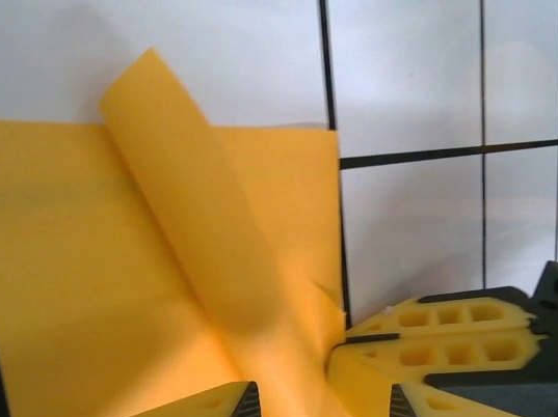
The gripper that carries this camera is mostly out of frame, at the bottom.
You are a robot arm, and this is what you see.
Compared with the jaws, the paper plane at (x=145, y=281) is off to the left.
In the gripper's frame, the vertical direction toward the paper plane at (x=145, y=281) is up.
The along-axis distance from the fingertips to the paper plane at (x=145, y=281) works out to 1.7 centimetres.
